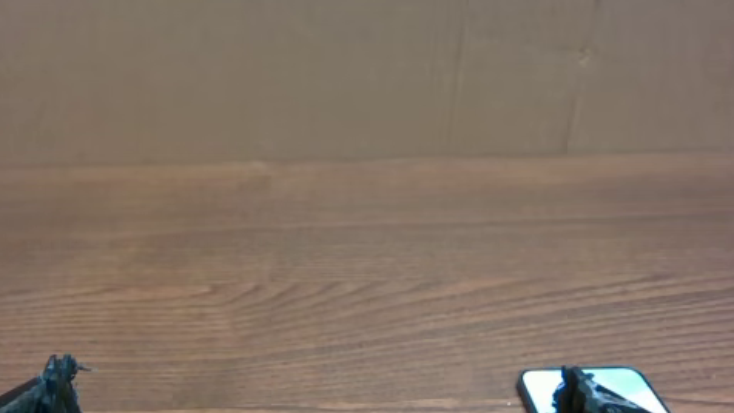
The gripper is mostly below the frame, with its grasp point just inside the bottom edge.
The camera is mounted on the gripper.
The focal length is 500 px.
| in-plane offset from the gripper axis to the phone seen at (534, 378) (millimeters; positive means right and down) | 132, 150 |
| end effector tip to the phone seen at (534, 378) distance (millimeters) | 259 |
